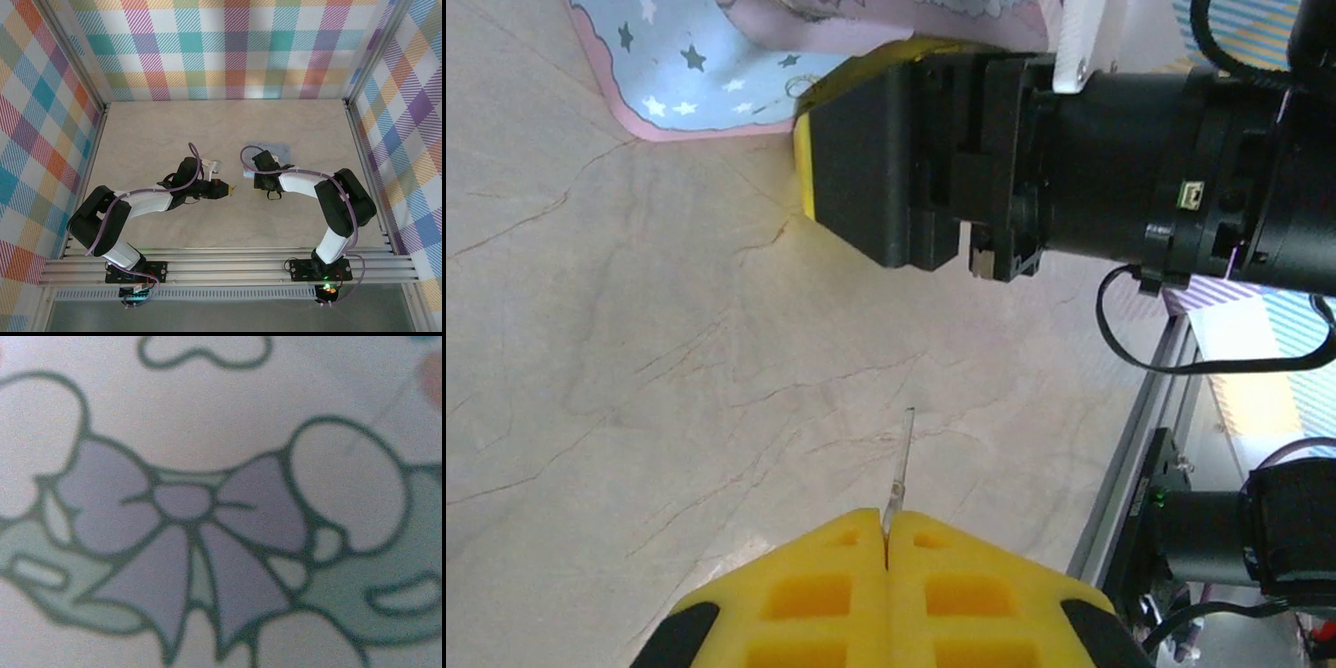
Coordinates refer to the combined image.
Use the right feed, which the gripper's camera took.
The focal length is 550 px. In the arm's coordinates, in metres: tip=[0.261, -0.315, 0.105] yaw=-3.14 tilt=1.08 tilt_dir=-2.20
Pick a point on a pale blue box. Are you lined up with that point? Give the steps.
Pale blue box: at (686, 63)
Spot straight below the gripper: (651, 539)
Offset right in the image ≈ -0.029 m (measured parallel to the ground, though from here the point appears right of the landing spot)
Offset up in the image ≈ 0.115 m
Image right, in the arm's axes = (cos(yaw), sin(yaw)) = (cos(-3.14), sin(-3.14)) = (-1.000, -0.002)
Image up, in the arm's axes = (-sin(yaw), cos(yaw)) = (0.002, -1.000)
Move = offset right × image right + offset up × image up = -0.029 × (-1.000, -0.002) + 0.115 × (0.002, -1.000) = (0.029, -0.115) m
Target = tip + move = (0.261, -0.315) + (0.029, -0.115) = (0.290, -0.430) m
Distance to move = √(0.029² + (-0.115)²) = 0.119 m
Lined up (within 0.02 m)? 0.119 ≥ 0.02, so no
